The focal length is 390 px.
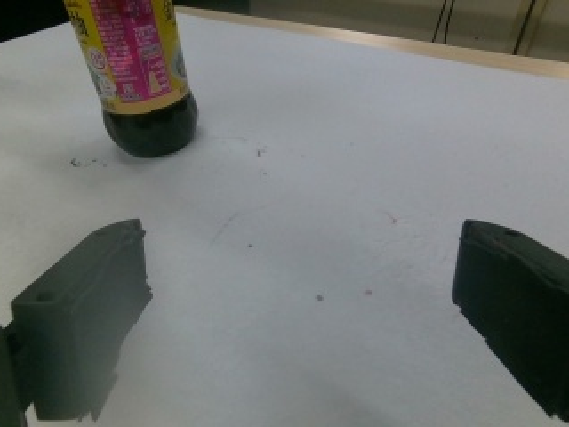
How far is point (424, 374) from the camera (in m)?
0.148

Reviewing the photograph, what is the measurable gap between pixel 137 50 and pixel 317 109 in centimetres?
14.5

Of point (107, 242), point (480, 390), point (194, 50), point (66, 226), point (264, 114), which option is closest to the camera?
point (107, 242)

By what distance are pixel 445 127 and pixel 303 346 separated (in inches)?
7.97

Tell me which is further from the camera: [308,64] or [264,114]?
[308,64]

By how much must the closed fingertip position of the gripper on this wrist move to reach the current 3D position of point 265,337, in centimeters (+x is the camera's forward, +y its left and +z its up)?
(4.8, 1.1, -4.5)

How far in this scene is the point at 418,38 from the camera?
1.413 meters

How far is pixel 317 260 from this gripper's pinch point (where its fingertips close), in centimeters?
8.2

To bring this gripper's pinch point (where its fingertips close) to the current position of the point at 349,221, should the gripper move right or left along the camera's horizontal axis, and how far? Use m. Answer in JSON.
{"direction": "right", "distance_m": 0.032}

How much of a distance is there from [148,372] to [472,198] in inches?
7.47

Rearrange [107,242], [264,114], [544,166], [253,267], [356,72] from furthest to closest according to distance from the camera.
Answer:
[356,72] → [264,114] → [544,166] → [253,267] → [107,242]

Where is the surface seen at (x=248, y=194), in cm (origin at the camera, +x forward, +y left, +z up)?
(23.2, 2.2, 1.1)

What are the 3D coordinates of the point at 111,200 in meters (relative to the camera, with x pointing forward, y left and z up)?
(0.232, 0.107, 0.008)

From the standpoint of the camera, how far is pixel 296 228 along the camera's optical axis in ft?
0.686

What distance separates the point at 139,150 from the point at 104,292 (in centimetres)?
20.4

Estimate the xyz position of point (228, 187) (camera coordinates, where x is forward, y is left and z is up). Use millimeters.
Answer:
(238, 35, 16)

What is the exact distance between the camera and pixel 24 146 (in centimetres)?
28.6

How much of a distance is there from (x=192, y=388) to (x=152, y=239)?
89 millimetres

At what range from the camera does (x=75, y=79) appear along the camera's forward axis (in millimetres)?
385

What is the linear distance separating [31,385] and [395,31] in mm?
1607

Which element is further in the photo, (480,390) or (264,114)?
(264,114)

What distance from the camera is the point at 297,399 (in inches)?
5.58

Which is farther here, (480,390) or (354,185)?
(354,185)

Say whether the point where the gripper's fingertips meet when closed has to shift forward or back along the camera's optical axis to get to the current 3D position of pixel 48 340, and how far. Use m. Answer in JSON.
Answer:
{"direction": "back", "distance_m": 0.049}

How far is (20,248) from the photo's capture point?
0.666ft

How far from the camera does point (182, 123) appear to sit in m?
0.260

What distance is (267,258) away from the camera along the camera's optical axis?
0.635 feet
